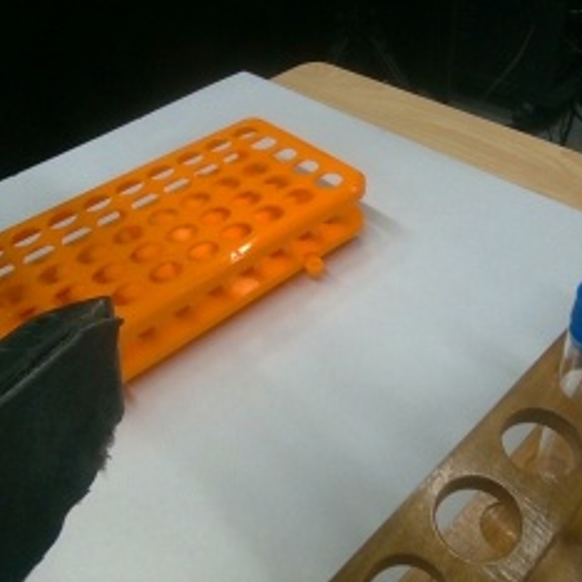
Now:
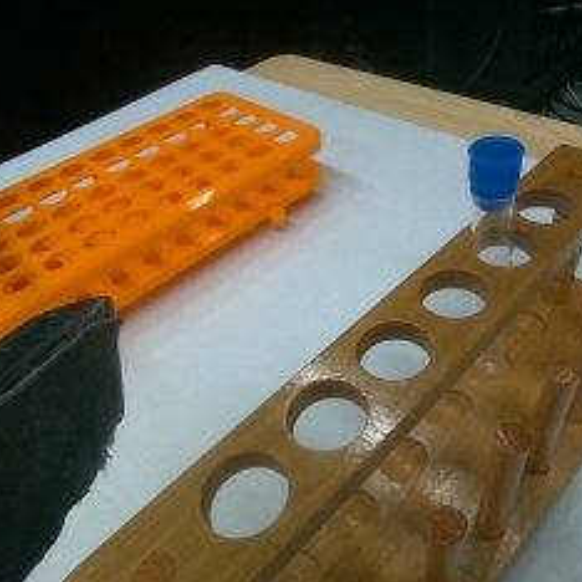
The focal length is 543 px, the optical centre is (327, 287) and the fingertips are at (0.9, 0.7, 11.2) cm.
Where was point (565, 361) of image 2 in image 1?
out of view
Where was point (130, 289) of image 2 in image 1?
[157, 347]
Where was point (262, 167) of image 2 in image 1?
[306, 216]
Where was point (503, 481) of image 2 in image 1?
out of view
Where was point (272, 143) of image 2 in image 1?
[315, 185]
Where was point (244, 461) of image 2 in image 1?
out of view
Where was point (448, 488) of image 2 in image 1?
out of view
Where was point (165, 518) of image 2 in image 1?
out of view
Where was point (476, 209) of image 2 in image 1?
[574, 347]
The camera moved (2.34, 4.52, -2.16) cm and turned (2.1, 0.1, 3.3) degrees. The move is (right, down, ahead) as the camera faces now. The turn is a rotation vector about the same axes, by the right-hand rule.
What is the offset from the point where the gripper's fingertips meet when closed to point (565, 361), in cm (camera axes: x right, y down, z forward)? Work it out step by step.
In image 1: out of view, so can't triangulate
Depth ≈ 23.6 cm
Right of the camera = (x − centre x) × depth ÷ focal length = (565 − 327) × 23.6 ÷ 543 = 10.3 cm
Down from the camera = (y − centre y) × depth ÷ focal length = (361 − 287) × 23.6 ÷ 543 = 3.2 cm
From the fingertips = (right, down, depth) − fingertips = (10.3, 3.2, 23.6) − (0.9, 0.7, 11.2) = (9.4, 2.5, 12.4) cm
Between the fingers? no
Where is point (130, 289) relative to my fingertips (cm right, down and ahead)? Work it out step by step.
In image 1: (157, 347)
Lens distortion: small
With the camera's turn undone = (157, 347) rotated by (-2.1, -0.1, -3.3) degrees = (159, 377)
Parallax in y = 377 − 289 = 88 px
Pixels from centre = 377 − 287 = 90 px
Depth = (focal length × move down − pixels from centre × move ahead) ÷ parallax = (543 × 4.52 − 90 × (-2.16)) ÷ 88 = (2454.36 − (-194.4)) ÷ 88 = 2648.76 ÷ 88 = 30.1 cm
Right of the camera = (x − centre x) × depth ÷ focal length = (130 − 327) × 30.1 ÷ 543 = -10.9 cm
Down from the camera = (y − centre y) × depth ÷ focal length = (289 − 287) × 30.1 ÷ 543 = 0.1 cm
From the fingertips = (right, down, depth) − fingertips = (-10.9, 0.1, 30.1) − (0.9, 0.7, 11.2) = (-11.8, -0.6, 18.9) cm
Between the fingers? no
